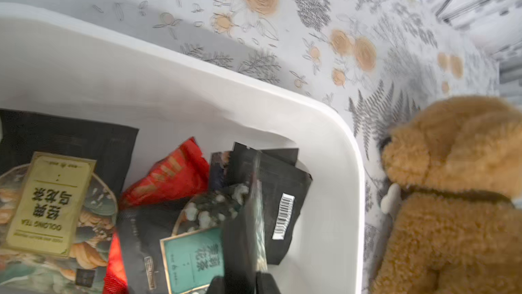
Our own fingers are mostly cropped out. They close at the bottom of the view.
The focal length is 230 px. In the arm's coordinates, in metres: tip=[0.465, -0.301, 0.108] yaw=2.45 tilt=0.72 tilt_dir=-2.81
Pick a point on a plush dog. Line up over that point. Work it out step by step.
Plush dog: pixel (460, 217)
Where the gripper would land: (238, 284)
Error right in the picture ≈ 0.237 m
Error up in the picture ≈ 0.010 m
Picture right, in the arm's axes = (cos(yaw), sin(yaw)) = (cos(2.45), sin(2.45)) = (-0.770, 0.638)
Picture up, in the arm's axes = (-sin(yaw), cos(yaw)) = (-0.638, -0.770)
Move = error right × picture right + error up × picture up = 0.237 × (-0.770, 0.638) + 0.010 × (-0.638, -0.770) = (-0.189, 0.144) m
New position = tip + move = (0.465, -0.301) + (-0.189, 0.144) = (0.276, -0.157) m
Length of the move = √((-0.189)² + 0.144²) = 0.238 m
Lined up before the move (within 0.02 m)? 0.238 ≥ 0.02, so no
